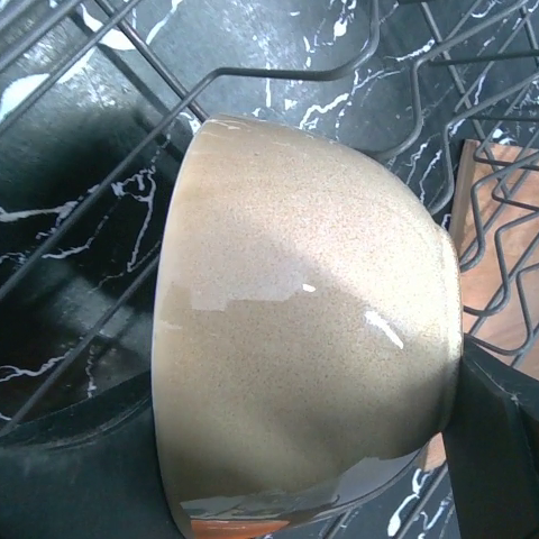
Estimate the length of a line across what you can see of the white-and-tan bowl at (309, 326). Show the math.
True size ≈ 7.9 cm
Edge pixels: (307, 134), (307, 490)
Apparent size = 490 - 134 = 356 px
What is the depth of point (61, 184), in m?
0.169
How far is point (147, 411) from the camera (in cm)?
8.5
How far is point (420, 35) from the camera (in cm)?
24.6
